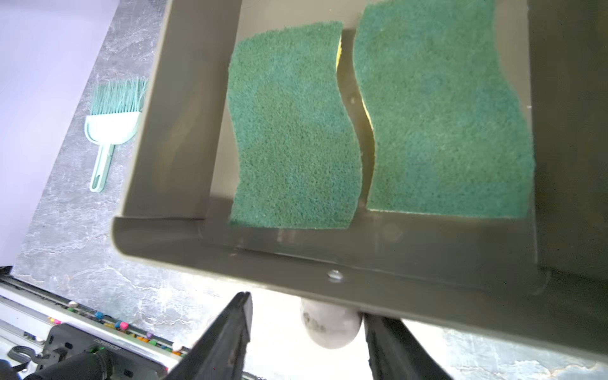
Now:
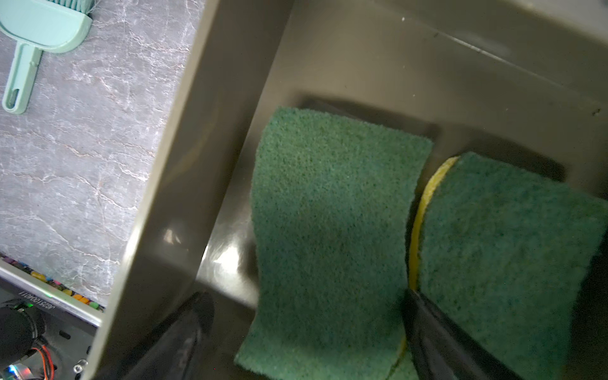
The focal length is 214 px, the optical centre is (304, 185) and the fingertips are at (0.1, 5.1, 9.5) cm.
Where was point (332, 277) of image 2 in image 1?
[287, 129]
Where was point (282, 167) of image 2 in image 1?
[244, 71]
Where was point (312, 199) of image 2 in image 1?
[265, 81]
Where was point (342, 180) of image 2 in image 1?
[283, 62]
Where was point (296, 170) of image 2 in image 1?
[252, 69]
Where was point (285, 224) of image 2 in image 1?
[249, 103]
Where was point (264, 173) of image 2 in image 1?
[234, 83]
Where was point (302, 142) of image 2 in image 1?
[254, 52]
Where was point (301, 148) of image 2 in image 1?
[254, 55]
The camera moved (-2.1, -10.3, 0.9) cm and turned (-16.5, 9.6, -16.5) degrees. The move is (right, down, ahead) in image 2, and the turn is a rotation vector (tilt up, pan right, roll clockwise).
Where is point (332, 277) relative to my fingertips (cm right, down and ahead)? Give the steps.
Same point in image 1: (287, 129)
Lens distortion: small
With the camera's turn undone = (287, 129) rotated by (16.5, -9.6, 16.5) degrees = (275, 45)
Disparity in y = 45 - 277 = -232 px
Pixels from centre = 45 - 185 = -140 px
Depth = (focal length · move down - pixels from centre · move ahead) / disparity = (214 · (-10.3) - (-140) · 0.9) / (-232) = (-2204.2 - (-126)) / (-232) = -2078.2 / (-232) = 9.0 cm
Right of the camera ≈ 1.1 cm
Down from the camera ≈ 3.6 cm
Offset = (right, down, depth) - fingertips = (1.1, 3.6, 9.0) - (0.1, 5.1, 9.5) = (1.0, -1.5, -0.5) cm
If I closed now, would that point be between the fingertips? maybe
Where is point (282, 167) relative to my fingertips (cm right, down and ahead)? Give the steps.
Same point in image 1: (244, 71)
Lens distortion: small
With the camera's turn undone = (244, 71) rotated by (16.5, -9.6, 16.5) degrees = (240, -60)
Disparity in y = -60 - 167 = -227 px
Pixels from centre = -60 - 185 = -245 px
Depth = (focal length · move down - pixels from centre · move ahead) / disparity = (214 · (-10.3) - (-245) · 0.9) / (-227) = (-2204.2 - (-220.5)) / (-227) = -1983.7 / (-227) = 8.7 cm
Right of the camera = (x - centre x) · depth / focal length = (282 - 304) · 8.7 / 214 = -0.9 cm
Down from the camera = (y - centre y) · depth / focal length = (167 - 185) · 8.7 / 214 = -0.7 cm
Offset = (right, down, depth) - fingertips = (-0.9, -0.7, 8.7) - (0.1, 5.1, 9.5) = (-1.0, -5.8, -0.8) cm
If I closed now, would that point be between the fingertips? no
